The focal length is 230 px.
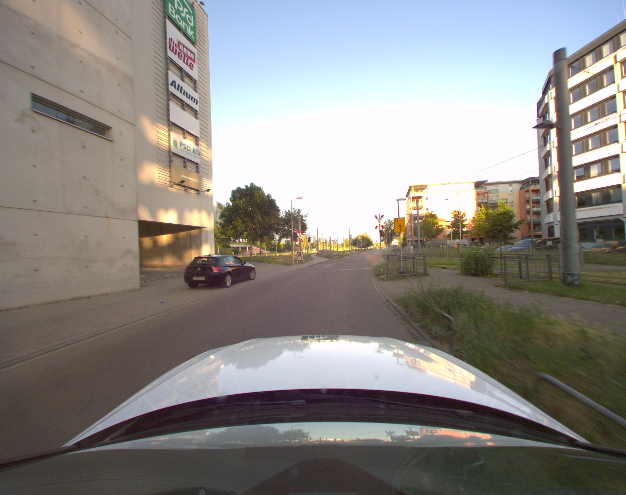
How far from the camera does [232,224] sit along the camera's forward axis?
31368 millimetres

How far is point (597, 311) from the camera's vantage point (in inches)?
184

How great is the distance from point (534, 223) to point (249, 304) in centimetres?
7595

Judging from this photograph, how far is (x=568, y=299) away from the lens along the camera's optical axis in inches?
225

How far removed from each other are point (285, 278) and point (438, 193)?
2339 inches

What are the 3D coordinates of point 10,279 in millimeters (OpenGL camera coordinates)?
(-8477, -902, -6482)

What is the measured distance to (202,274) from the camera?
30.0ft

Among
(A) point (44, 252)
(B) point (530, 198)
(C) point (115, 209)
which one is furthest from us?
(B) point (530, 198)

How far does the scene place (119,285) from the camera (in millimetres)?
9041

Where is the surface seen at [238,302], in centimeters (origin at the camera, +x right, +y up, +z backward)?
(-247, -174, -729)

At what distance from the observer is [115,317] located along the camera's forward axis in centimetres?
572

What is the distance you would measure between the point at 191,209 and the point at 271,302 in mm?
16760

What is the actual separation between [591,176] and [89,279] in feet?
147

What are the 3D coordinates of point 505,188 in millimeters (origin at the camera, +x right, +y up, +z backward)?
(49813, 15088, -62150)

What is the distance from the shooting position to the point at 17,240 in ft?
21.7

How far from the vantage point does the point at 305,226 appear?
4842 centimetres

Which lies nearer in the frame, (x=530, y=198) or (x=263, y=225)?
(x=263, y=225)

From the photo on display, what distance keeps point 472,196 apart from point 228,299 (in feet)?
224

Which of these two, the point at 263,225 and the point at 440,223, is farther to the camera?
the point at 440,223

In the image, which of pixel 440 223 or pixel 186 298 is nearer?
pixel 186 298

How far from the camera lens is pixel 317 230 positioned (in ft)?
183

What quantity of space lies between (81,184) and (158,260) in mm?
14967

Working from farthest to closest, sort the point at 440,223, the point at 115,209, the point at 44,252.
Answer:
the point at 440,223, the point at 115,209, the point at 44,252
